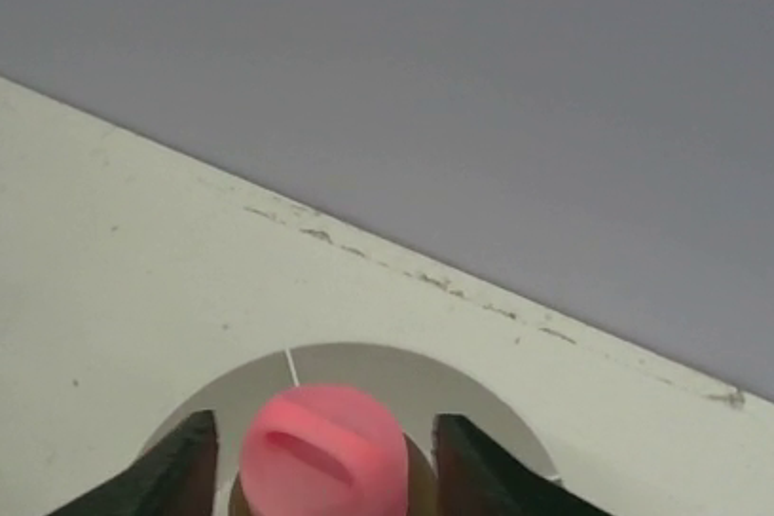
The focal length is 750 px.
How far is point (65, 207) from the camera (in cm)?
45.7
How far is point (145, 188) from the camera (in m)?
0.46
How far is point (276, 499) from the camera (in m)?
0.17
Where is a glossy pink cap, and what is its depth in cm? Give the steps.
Pixel: (323, 461)
Edge pixels: (241, 479), (406, 479)
Size in the image = 406 - 241 = 165 px
Actual size: about 3.9 cm
Depth = focal length * actual size / size in the image = 750 * 3.9 / 165 = 17.7 cm
